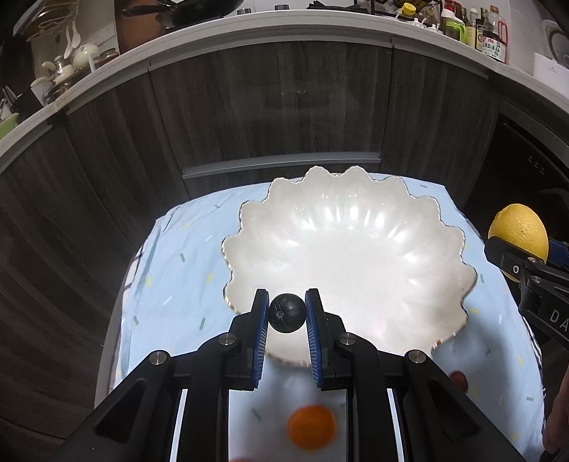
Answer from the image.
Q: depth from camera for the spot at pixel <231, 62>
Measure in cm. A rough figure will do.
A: 40 centimetres
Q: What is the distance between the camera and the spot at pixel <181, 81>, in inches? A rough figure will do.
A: 17 inches
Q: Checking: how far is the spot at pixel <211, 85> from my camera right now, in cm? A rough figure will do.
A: 44 centimetres
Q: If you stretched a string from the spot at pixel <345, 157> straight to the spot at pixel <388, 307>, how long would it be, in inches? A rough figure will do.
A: 18 inches
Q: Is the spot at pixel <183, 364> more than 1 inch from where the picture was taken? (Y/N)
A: Y
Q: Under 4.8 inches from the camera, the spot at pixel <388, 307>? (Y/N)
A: N
